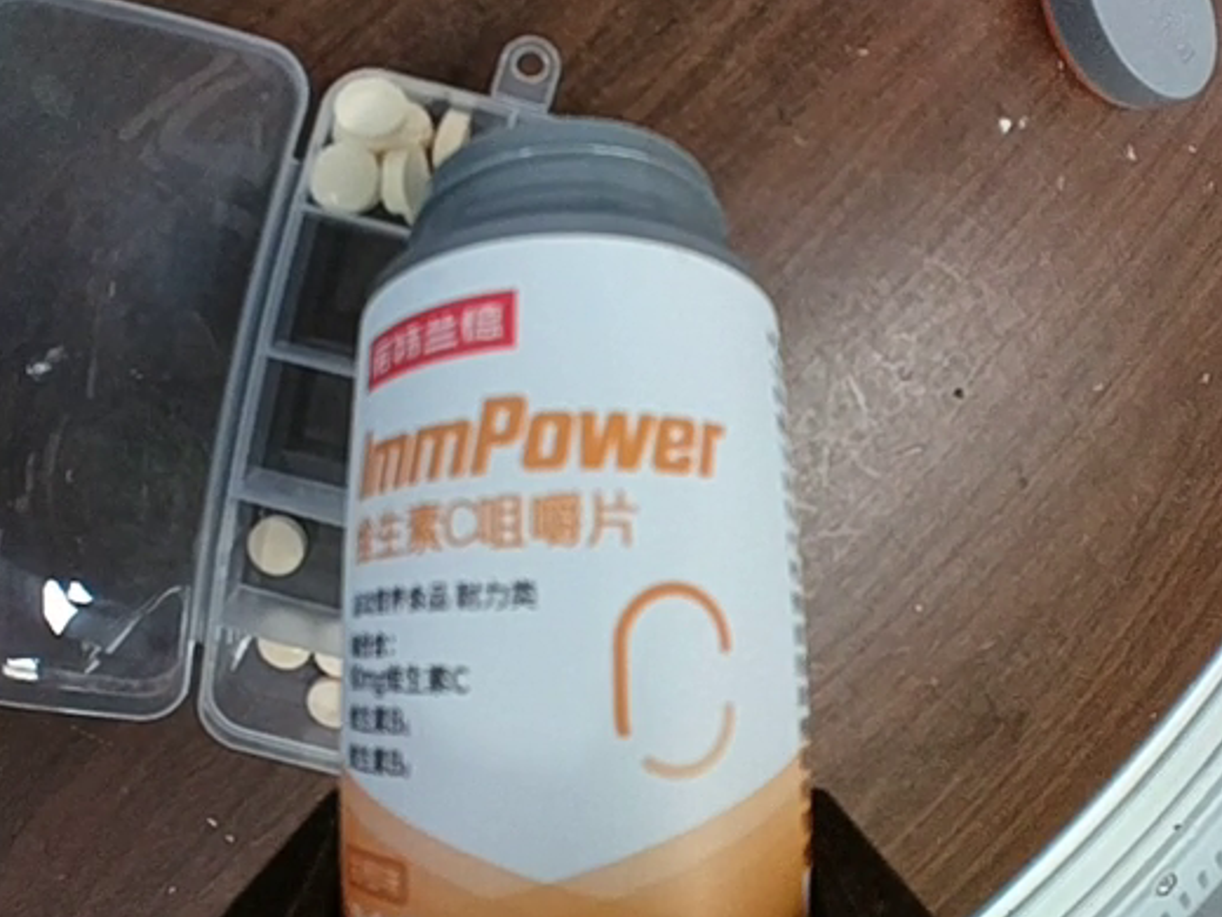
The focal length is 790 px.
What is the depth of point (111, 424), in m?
0.140
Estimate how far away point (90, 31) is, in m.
0.127
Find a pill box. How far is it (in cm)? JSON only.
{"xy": [132, 278], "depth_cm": 13.6}
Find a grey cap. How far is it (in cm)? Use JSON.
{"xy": [1129, 8], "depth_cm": 13.6}
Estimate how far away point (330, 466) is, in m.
0.147
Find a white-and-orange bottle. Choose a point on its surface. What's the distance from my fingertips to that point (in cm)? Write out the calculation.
Where the fingertips would meet: at (576, 835), depth ≈ 9.3 cm
White-and-orange bottle: at (576, 788), depth ≈ 6.0 cm
Ahead = object depth - fingertip depth = 6.0 - 9.3 = -3.3 cm
Right of the fingertips ≈ 0.0 cm
Down from the fingertips ≈ -2.4 cm
Distance = √(ahead² + right² + down²) = √((-3.3)² + 0.0² + (-2.4)²) = 4.1 cm
